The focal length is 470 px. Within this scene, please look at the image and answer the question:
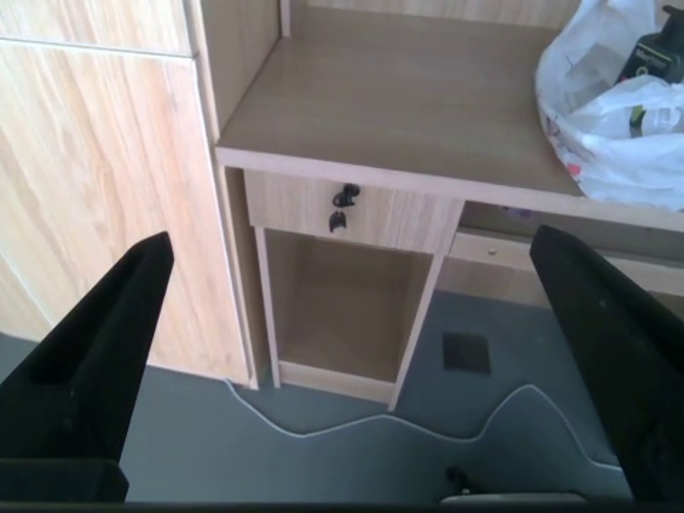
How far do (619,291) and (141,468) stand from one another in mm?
1006

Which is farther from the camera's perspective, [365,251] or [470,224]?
[365,251]

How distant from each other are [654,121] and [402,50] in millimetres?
374

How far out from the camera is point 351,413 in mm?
1002

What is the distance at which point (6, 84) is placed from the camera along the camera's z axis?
52.0cm

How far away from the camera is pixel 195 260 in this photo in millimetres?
700

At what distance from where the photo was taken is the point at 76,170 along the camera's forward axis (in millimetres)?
599

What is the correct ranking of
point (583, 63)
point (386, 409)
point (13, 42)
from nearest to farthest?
1. point (13, 42)
2. point (583, 63)
3. point (386, 409)

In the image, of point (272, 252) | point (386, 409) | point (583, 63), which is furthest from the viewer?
point (386, 409)

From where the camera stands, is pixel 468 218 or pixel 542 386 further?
pixel 542 386

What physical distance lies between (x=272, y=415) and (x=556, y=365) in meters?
0.66

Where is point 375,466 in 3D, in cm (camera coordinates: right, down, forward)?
(6.5, 42.5, 93.9)

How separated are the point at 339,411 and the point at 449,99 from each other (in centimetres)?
67.1

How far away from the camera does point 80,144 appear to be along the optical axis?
57.0cm

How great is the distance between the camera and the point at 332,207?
603 mm

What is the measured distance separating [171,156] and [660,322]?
56.3 cm

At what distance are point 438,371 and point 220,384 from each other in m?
0.50

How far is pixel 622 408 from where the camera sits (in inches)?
3.77

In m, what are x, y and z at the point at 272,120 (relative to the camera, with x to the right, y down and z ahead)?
(-0.090, -0.174, 0.595)

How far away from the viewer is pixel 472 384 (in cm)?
106.7

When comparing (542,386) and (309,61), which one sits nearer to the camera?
(309,61)

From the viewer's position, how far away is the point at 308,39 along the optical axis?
0.74 m

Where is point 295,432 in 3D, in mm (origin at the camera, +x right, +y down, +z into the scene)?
(-99, 371, 968)
